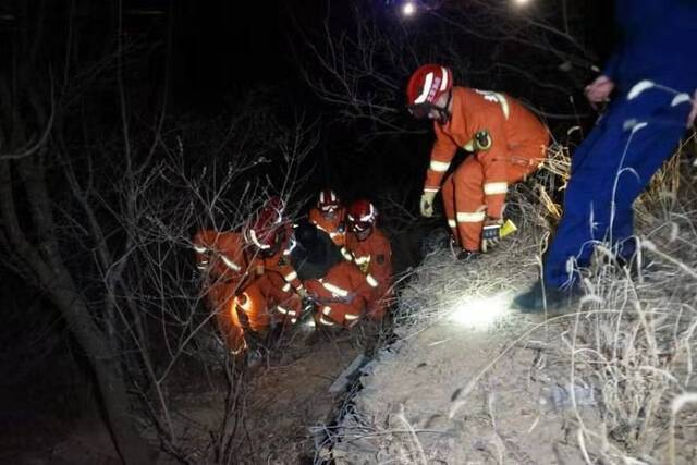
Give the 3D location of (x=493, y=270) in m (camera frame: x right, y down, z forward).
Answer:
(1.08, 0.28, 4.28)

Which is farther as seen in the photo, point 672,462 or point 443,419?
point 443,419

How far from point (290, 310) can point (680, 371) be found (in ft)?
18.8

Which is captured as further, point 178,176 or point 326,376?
point 178,176

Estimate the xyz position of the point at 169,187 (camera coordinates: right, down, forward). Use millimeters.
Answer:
(-2454, -612, 7922)

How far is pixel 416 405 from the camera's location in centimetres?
283

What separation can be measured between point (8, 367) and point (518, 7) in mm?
9833

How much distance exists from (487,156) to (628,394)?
8.09 ft

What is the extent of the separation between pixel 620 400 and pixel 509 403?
520mm

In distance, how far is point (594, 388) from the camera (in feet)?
7.84

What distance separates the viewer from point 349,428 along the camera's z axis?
2793mm

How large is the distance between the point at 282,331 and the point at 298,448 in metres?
1.88

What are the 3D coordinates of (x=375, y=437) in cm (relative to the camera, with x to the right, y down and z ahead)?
(12, 93, 261)

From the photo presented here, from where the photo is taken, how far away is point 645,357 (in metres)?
2.08

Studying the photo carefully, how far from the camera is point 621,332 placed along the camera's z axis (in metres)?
2.48

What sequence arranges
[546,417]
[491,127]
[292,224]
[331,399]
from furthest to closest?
[292,224]
[331,399]
[491,127]
[546,417]

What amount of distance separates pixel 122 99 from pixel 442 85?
11.7 ft

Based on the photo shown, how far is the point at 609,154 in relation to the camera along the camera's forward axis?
3148mm

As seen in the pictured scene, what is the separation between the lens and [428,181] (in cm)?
516

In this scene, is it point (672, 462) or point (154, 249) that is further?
point (154, 249)

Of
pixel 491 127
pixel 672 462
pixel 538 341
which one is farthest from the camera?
pixel 491 127

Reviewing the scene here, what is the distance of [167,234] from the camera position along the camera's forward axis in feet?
17.4

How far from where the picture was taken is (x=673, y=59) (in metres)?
2.98
